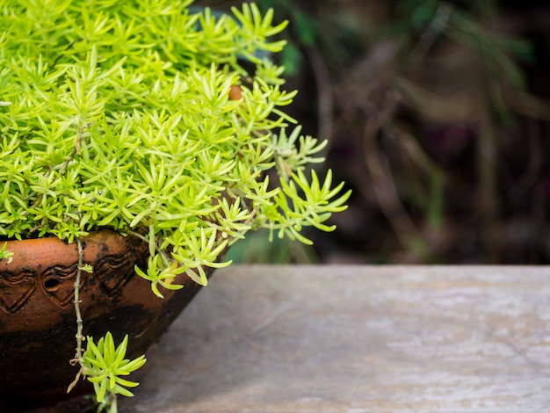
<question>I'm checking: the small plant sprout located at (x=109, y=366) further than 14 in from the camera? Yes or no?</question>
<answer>yes</answer>
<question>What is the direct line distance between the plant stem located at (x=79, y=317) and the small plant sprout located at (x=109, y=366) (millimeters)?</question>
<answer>about 28 mm</answer>
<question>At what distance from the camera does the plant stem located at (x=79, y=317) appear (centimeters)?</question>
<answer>about 51.0 cm</answer>
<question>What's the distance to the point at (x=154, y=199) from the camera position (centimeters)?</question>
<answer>about 51.5 cm</answer>
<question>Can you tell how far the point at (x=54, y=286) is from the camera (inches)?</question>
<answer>about 20.3 in</answer>
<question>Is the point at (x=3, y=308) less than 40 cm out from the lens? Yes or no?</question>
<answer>no</answer>
